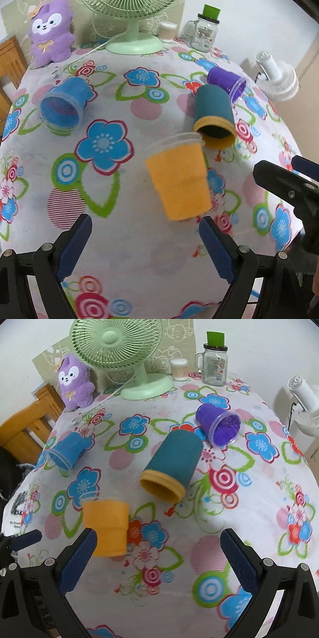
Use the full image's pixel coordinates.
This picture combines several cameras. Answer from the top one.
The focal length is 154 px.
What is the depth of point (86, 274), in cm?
15.3
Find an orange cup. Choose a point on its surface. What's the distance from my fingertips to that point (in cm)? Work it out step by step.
Where the fingertips would meet: at (143, 213), depth ≈ 13.1 cm
Orange cup: at (178, 179), depth ≈ 14.7 cm
Ahead = object depth − fingertip depth = 14.7 − 13.1 = 1.6 cm
Right of the fingertips ≈ 3.3 cm
Down from the fingertips ≈ -2.9 cm
Distance = √(ahead² + right² + down²) = √(1.6² + 3.3² + (-2.9)²) = 4.7 cm
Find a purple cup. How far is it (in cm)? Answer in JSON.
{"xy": [226, 81], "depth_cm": 23.2}
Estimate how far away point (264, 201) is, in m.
0.20
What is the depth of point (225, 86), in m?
0.24
